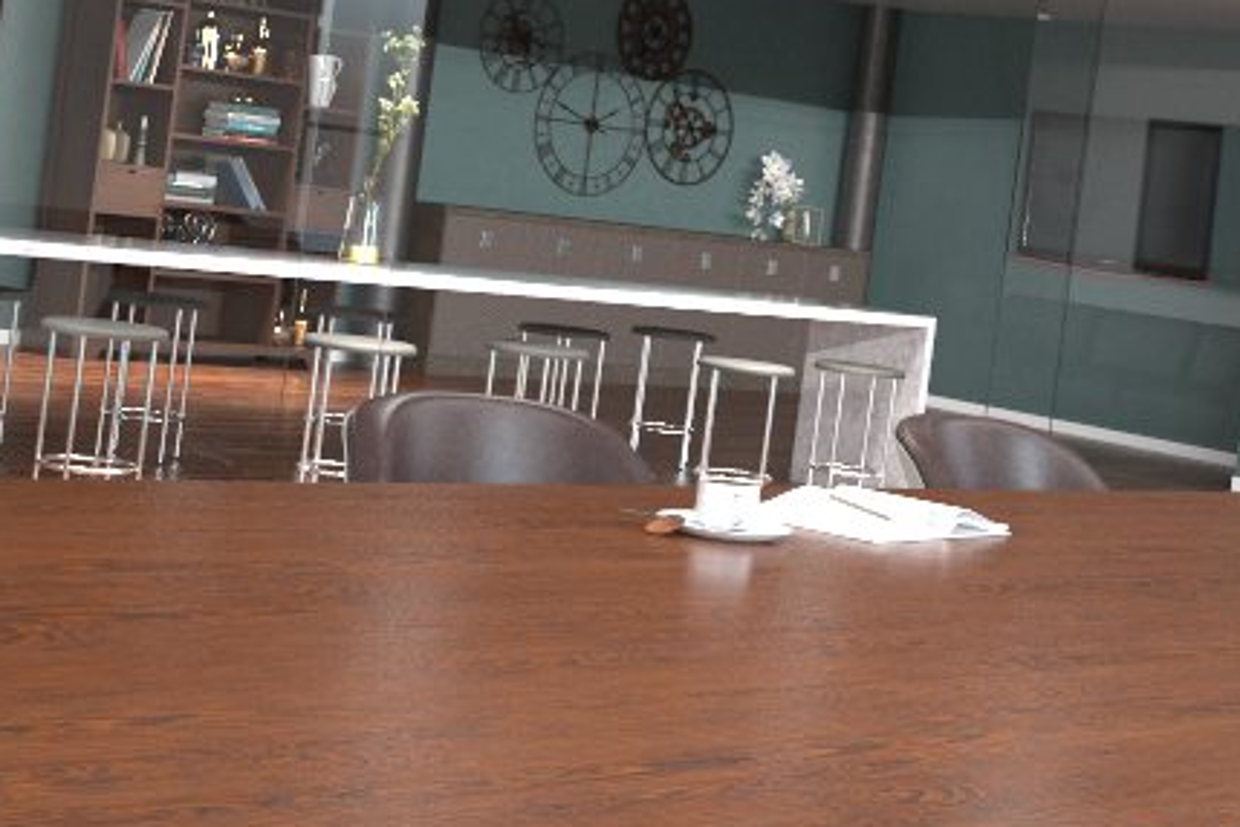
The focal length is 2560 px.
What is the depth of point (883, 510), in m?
2.96
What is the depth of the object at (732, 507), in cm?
272.2
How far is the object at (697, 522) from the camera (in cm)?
268.7
